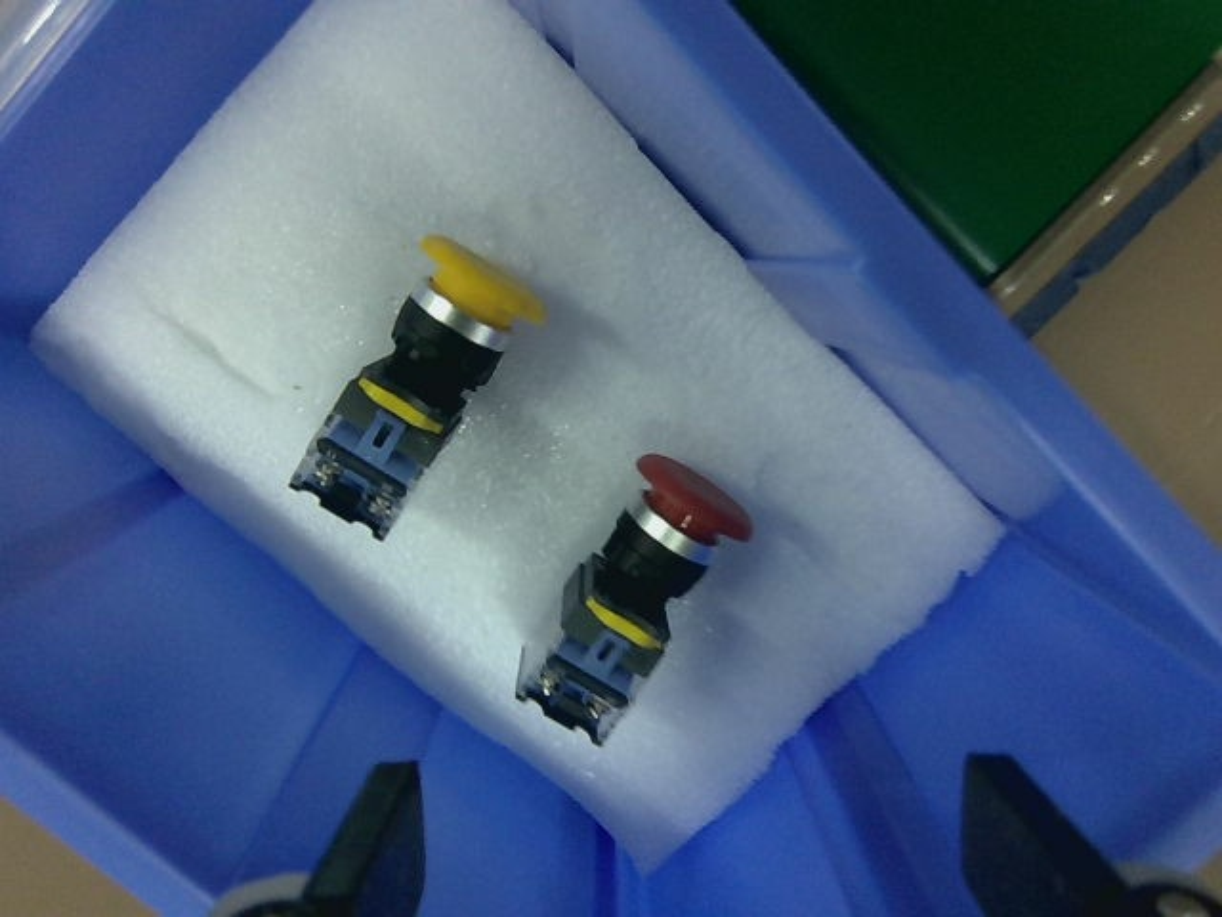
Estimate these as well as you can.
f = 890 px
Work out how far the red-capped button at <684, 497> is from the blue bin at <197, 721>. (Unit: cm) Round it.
The distance is about 14 cm.
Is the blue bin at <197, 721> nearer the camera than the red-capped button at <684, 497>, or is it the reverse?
The blue bin is the nearer one.
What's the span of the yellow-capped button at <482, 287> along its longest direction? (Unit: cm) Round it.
About 3 cm.
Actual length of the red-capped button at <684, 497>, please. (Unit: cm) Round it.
About 4 cm.
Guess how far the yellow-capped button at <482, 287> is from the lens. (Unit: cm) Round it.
About 23 cm from the camera.
